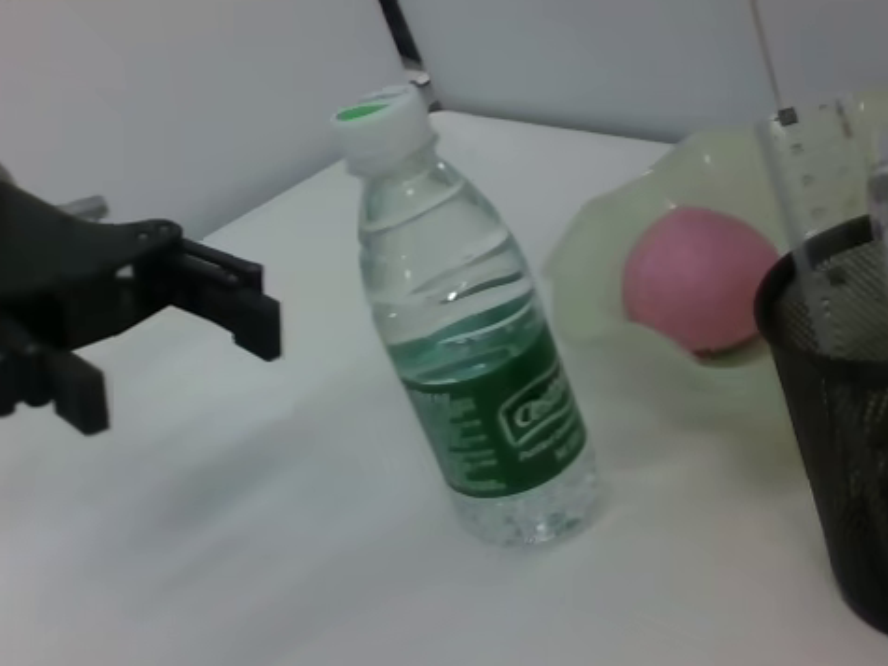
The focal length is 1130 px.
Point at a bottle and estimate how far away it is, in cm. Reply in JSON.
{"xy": [450, 288], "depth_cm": 38.3}
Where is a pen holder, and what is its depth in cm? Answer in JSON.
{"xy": [868, 409], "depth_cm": 29.3}
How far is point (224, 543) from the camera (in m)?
0.52
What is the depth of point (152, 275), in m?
0.39
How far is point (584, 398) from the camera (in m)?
0.51
